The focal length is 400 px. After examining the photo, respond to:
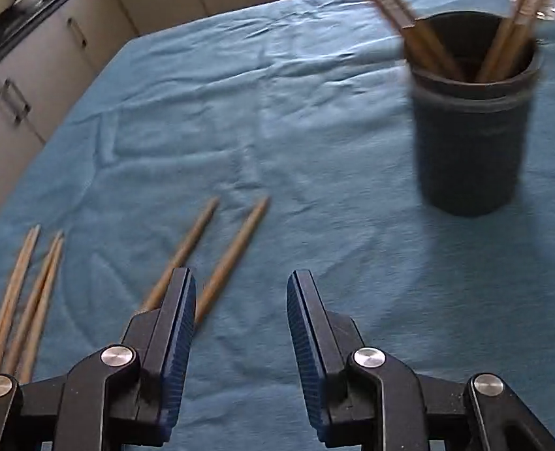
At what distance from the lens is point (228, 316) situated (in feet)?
0.78

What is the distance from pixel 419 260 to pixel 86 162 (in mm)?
343

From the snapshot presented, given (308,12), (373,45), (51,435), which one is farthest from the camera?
(308,12)

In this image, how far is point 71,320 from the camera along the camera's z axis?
266 mm

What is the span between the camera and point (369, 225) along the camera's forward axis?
0.821 ft

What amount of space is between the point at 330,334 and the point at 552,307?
0.538 feet

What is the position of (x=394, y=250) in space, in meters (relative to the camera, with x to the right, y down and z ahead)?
(0.070, 0.016, 0.234)

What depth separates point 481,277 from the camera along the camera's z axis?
0.20m

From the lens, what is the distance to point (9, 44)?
36.30 inches

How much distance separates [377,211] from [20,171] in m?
1.12

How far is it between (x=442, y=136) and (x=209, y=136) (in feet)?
0.73

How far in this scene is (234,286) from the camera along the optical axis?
0.820ft

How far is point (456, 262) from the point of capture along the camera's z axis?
21.6 cm

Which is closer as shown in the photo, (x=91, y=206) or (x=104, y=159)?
(x=91, y=206)

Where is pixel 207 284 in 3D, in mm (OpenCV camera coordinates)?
(-44, 38, 251)

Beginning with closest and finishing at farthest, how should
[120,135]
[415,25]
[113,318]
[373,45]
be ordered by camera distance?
[415,25] → [113,318] → [373,45] → [120,135]

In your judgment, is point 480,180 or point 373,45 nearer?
point 480,180

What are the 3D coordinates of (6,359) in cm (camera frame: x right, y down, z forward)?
(-21.0, 11.5, 25.4)

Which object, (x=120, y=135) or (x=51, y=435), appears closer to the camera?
(x=51, y=435)

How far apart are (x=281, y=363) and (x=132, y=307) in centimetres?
11.5

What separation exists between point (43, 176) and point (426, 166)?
15.79 inches

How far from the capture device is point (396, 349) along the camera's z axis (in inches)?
7.77

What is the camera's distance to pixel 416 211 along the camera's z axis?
0.24m
